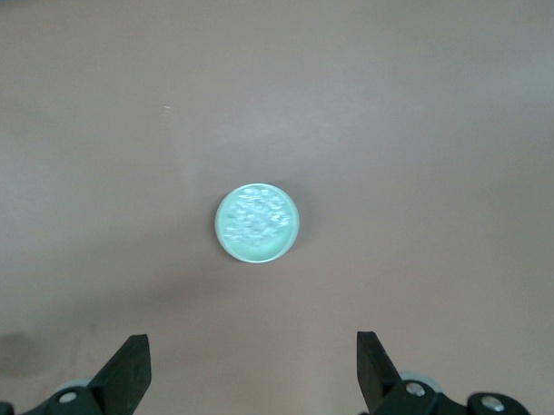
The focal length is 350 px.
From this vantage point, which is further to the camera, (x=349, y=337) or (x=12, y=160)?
(x=349, y=337)

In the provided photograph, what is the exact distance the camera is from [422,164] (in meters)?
0.661

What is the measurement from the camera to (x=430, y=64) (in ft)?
2.109

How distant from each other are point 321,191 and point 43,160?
484mm

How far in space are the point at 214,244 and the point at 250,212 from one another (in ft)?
0.301

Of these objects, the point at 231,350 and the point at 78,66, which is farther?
the point at 231,350

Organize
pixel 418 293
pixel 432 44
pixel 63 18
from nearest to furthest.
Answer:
pixel 63 18, pixel 432 44, pixel 418 293

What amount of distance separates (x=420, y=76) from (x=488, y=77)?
0.133 m

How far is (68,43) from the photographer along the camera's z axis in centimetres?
57.6

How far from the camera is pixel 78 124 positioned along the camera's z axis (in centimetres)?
59.1

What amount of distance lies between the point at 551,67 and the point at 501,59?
0.104 m

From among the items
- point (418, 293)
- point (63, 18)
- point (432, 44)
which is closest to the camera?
point (63, 18)

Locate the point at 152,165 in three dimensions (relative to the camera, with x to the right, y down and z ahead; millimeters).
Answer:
(-217, -72, 611)

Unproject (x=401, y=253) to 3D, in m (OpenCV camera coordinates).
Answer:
(0.241, 0.090, 0.676)

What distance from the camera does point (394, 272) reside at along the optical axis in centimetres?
67.8

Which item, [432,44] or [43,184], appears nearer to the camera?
[43,184]

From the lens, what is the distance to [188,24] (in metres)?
0.592

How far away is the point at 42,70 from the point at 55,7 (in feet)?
0.336

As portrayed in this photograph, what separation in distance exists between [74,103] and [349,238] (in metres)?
0.535

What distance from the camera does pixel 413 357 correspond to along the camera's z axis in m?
0.701

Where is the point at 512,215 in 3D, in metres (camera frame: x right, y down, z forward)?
(0.469, 0.016, 0.692)

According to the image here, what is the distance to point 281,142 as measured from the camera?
630 mm

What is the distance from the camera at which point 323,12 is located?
61.3 centimetres
